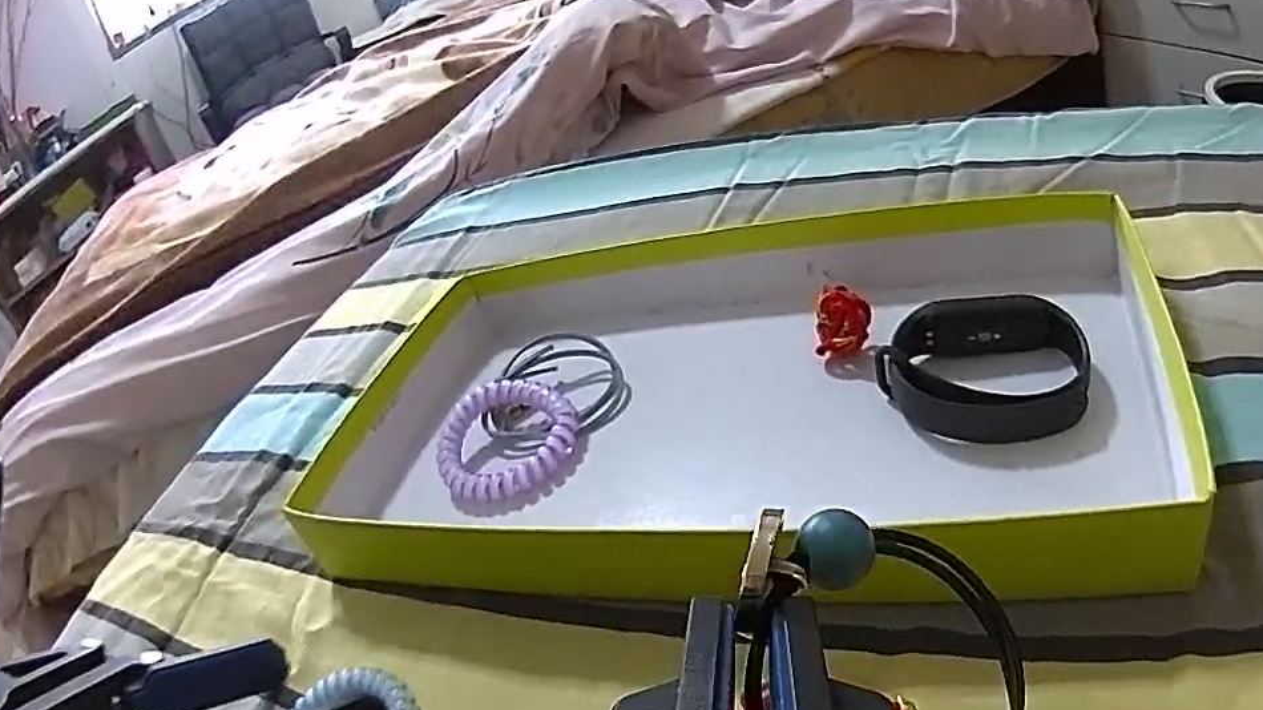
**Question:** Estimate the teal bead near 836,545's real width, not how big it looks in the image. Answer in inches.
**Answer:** roughly 0.5 in

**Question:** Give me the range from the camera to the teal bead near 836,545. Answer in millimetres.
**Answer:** roughly 132 mm

